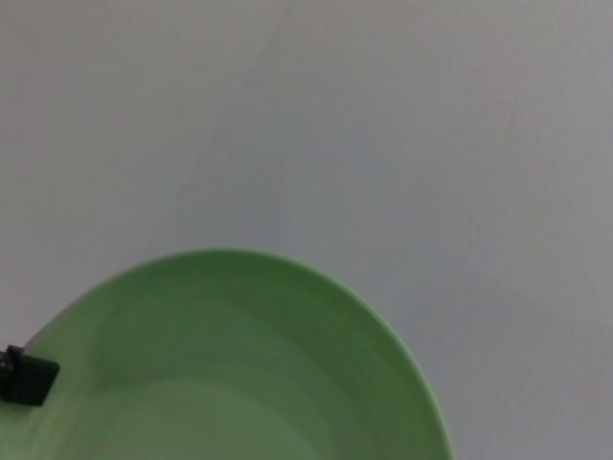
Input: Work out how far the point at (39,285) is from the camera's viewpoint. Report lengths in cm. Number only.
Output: 57.2
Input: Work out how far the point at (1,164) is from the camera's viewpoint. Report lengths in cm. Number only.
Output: 59.1
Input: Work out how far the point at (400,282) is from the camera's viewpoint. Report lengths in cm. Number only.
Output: 53.5
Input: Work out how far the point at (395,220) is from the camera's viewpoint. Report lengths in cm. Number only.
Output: 54.6
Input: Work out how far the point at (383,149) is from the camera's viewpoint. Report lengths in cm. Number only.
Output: 56.0
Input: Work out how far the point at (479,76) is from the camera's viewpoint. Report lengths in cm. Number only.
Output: 55.6
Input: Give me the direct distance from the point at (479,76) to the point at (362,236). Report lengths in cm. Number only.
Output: 18.9
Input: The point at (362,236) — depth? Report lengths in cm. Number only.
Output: 54.8
